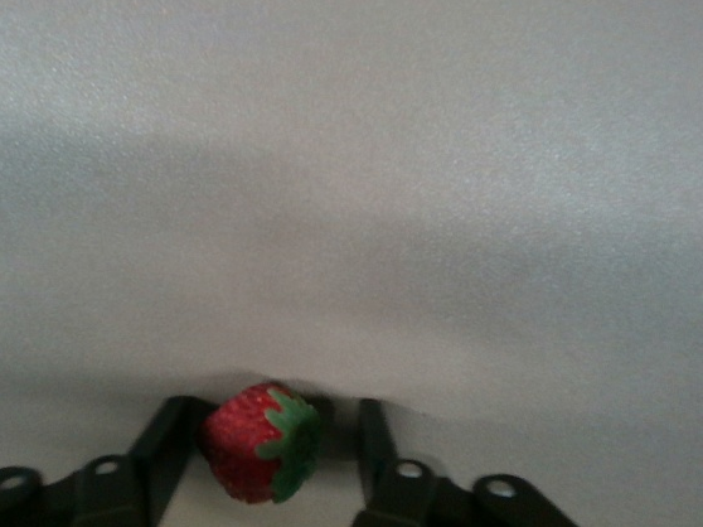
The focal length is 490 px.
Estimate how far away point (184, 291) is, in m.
0.145
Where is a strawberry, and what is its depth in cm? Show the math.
Location: (260, 443)
Edge pixels: (217, 480), (314, 407)
Apparent size = √((314 − 217)² + (480 − 407)²) = 121 px
Physical size ≈ 3.2 cm
Distance from the camera = focal length × physical size ÷ apparent size = 490 × 3.2 ÷ 121 = 13.0 cm
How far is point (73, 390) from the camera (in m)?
0.149
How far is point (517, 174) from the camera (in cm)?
13.8
